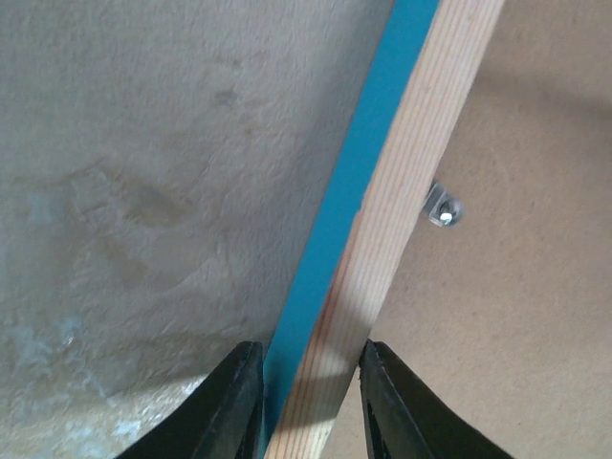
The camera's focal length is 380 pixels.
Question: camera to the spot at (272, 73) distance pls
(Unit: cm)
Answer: 8.3 centimetres.

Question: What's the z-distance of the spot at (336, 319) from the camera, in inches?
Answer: 3.2 inches.

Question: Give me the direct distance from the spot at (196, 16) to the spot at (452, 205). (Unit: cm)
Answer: 7.2 centimetres.

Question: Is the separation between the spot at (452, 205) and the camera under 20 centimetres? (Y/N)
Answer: Y.

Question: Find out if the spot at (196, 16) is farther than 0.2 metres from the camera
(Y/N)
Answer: N.

